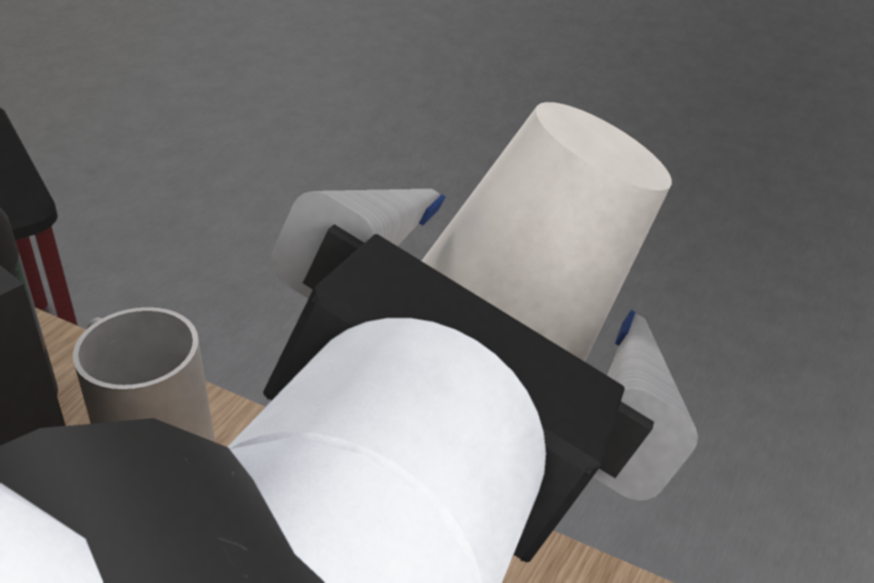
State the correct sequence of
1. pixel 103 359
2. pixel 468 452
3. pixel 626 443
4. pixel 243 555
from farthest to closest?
1. pixel 103 359
2. pixel 626 443
3. pixel 468 452
4. pixel 243 555

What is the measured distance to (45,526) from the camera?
6.14 inches

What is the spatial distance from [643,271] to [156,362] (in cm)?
173.7

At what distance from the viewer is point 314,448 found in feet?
0.71

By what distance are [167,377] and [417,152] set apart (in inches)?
82.73

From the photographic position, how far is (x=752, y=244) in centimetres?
233.4

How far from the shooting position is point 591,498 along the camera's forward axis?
1745mm

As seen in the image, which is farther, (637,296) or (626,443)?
(637,296)

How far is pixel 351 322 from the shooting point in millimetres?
288

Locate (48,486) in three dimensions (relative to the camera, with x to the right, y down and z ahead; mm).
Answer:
(-64, 32, 168)

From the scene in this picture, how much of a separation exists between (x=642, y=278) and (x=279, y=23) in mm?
1588

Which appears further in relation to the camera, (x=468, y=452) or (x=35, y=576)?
(x=468, y=452)

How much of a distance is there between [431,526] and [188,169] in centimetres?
242.7

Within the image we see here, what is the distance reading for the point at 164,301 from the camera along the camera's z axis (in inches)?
83.99

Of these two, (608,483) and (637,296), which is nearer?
(608,483)

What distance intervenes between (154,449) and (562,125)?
0.859ft

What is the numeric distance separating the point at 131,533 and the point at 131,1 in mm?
3434

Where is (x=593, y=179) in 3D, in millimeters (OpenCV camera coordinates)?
(59, -42, 386)

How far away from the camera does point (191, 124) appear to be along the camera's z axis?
8.880 feet

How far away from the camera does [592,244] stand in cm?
39.6

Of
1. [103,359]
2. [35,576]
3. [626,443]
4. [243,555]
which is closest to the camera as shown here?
[35,576]

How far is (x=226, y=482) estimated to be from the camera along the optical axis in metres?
0.19

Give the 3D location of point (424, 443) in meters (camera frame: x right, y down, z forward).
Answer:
(-0.003, 0.034, 0.228)
